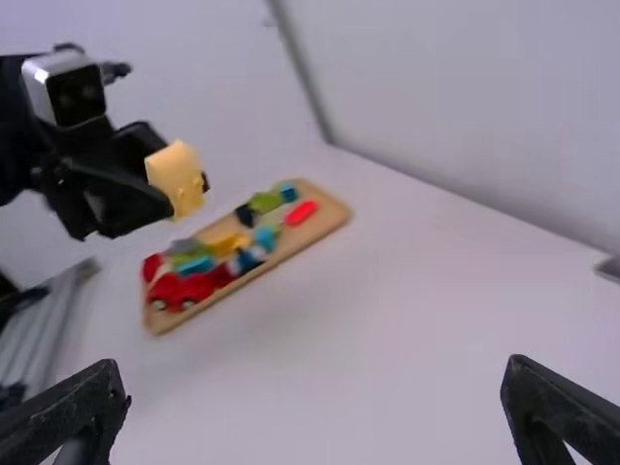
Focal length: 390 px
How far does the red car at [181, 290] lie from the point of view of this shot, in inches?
Depth: 23.6 in.
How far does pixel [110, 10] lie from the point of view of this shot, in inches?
Depth: 28.6 in.
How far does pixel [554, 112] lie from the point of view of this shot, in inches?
Depth: 15.5 in.
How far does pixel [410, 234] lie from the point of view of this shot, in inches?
Depth: 21.3 in.
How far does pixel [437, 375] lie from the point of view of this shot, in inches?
Depth: 13.9 in.
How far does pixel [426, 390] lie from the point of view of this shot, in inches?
Depth: 13.6 in.
